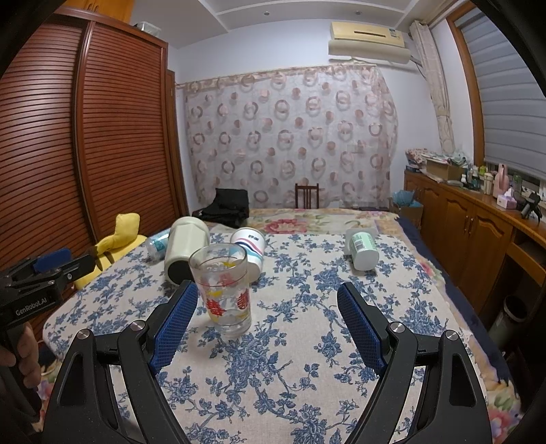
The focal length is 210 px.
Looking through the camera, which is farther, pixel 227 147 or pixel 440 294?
pixel 227 147

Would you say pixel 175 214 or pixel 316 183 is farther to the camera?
pixel 316 183

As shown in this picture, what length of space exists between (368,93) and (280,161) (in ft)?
3.879

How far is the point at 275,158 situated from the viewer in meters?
2.052

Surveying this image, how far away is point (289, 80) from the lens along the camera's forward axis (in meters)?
1.718

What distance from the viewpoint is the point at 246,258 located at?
0.214 metres

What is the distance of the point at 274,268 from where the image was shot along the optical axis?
1.219 ft

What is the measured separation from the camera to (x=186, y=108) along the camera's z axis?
197.5 cm

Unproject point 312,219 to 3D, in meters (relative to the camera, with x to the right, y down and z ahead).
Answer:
(0.284, -0.044, 1.323)

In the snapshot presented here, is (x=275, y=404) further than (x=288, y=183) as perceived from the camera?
No

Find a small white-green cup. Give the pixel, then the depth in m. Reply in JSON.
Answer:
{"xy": [361, 249], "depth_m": 0.324}

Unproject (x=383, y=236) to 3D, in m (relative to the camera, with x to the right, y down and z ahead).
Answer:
(0.277, 0.024, 0.449)

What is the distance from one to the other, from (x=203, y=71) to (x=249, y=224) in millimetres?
1898

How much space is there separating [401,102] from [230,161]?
1.950 meters

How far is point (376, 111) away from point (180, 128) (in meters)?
2.096

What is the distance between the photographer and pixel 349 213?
4.447ft

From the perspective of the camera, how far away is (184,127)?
206.4 centimetres

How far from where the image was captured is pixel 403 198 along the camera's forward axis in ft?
5.349

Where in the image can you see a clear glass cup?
(224, 290)
